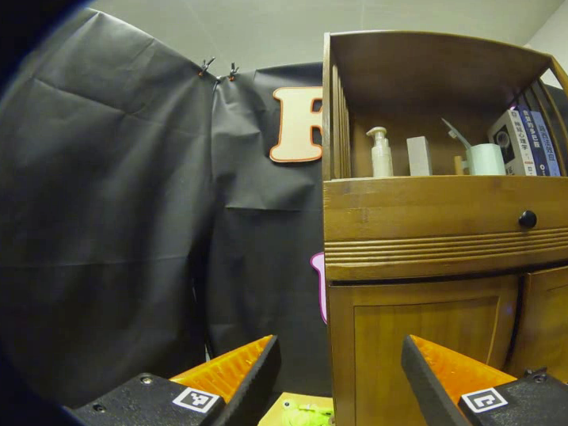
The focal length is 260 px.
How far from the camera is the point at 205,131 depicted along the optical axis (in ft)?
2.389

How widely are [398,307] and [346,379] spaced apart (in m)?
0.160

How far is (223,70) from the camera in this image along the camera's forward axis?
0.907 meters

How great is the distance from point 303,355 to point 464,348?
0.547m

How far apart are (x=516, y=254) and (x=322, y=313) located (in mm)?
564

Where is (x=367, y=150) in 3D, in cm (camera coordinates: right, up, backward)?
(22.6, 20.4, -66.4)

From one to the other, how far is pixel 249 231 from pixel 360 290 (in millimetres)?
459

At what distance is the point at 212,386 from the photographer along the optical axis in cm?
8.1

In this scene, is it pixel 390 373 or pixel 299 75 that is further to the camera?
pixel 299 75

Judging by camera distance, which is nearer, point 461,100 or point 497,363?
point 497,363

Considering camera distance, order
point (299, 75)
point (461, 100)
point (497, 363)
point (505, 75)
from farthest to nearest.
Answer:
point (299, 75)
point (461, 100)
point (505, 75)
point (497, 363)

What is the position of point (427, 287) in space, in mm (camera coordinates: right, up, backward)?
(179, -109, -272)

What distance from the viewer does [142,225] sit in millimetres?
502

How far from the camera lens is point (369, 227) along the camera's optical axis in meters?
0.280

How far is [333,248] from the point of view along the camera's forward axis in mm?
294

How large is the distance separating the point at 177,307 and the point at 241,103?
75.2 cm

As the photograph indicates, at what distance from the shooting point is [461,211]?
0.782 ft

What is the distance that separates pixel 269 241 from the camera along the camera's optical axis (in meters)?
0.715

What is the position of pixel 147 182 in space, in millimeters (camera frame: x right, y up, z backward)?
(-327, 82, -535)

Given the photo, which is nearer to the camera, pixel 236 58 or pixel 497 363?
pixel 497 363

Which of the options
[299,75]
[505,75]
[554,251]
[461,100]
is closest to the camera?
[554,251]

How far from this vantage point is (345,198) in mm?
294

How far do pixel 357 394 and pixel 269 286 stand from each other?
17.61 inches
